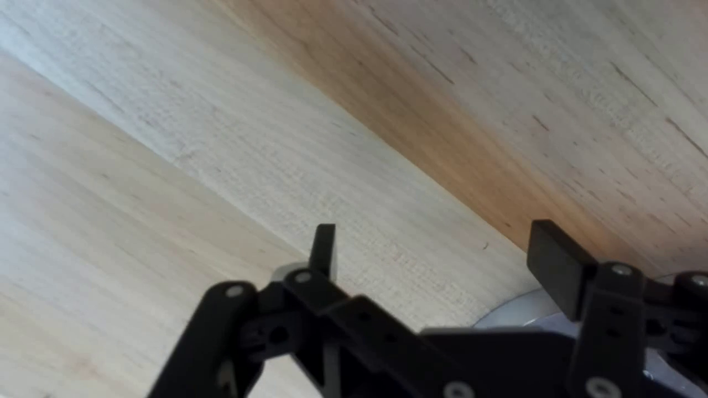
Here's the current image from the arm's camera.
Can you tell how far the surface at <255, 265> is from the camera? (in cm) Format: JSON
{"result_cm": 19.4}
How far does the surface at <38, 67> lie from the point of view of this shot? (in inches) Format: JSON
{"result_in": 6.6}
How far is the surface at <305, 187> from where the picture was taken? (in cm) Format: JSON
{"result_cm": 18.2}
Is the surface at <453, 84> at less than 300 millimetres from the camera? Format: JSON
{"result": true}
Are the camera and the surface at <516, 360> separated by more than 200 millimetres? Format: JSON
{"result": false}
